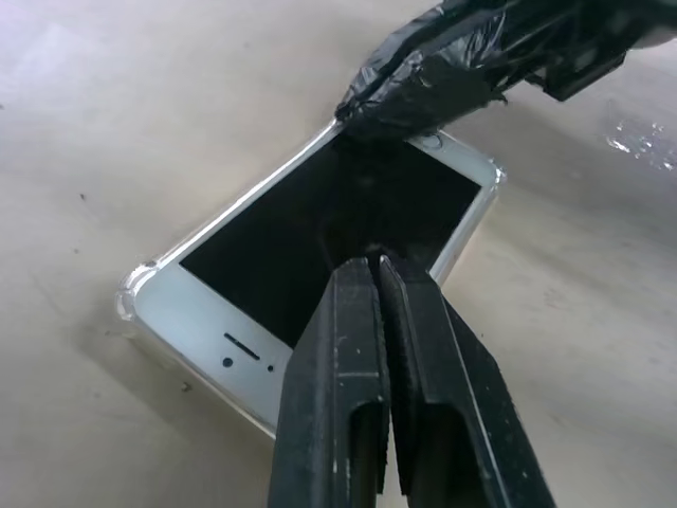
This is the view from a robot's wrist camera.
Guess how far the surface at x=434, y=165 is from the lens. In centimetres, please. The depth is 14.4 centimetres.
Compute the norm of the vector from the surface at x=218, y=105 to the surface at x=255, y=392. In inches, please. roughly 3.9 inches
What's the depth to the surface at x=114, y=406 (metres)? I'd say 0.091 metres.
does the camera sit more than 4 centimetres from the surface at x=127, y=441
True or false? True.
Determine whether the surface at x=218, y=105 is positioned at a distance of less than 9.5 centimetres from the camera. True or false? False.
